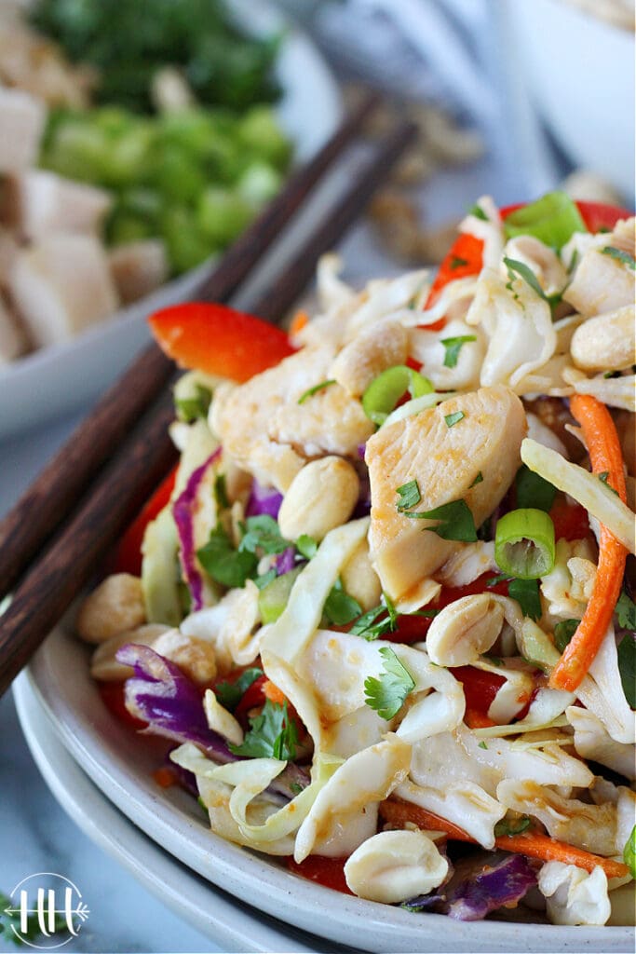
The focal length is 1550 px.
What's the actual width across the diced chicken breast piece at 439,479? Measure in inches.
0.9 in
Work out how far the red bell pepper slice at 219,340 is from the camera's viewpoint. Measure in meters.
0.314 m
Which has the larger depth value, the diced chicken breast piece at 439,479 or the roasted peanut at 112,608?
The roasted peanut
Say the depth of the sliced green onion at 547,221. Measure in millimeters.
298 mm
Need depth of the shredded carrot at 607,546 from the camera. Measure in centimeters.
24.6 cm
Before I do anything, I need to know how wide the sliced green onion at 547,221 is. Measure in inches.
0.4 in
